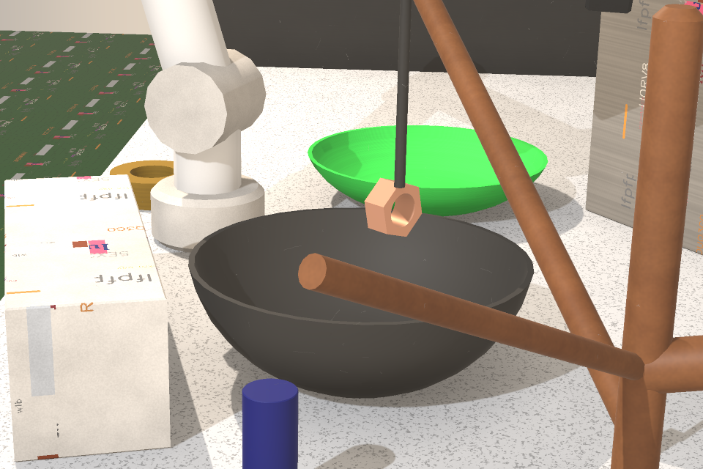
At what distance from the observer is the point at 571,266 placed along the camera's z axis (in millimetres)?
297

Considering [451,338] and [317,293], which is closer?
[451,338]

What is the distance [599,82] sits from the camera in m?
0.909

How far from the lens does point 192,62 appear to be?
0.814m

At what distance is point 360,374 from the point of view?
0.602 meters

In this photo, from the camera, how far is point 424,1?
0.369 metres

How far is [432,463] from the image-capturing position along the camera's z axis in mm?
585

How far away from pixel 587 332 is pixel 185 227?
1.865 feet

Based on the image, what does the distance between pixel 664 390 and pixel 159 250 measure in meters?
0.609

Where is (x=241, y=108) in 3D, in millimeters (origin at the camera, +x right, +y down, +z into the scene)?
(-68, -77, 824)

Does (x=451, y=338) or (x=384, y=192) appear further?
(x=451, y=338)

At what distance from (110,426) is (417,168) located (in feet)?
1.536

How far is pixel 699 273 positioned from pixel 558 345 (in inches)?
24.21

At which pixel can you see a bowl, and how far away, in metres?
(424, 165), 1.006 metres

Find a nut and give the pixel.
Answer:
(400, 212)

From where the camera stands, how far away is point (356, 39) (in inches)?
54.21

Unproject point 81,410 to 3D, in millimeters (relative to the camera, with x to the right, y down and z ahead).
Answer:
(-116, 75, 577)

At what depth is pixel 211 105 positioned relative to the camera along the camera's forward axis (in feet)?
2.646

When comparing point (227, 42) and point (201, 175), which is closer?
point (201, 175)
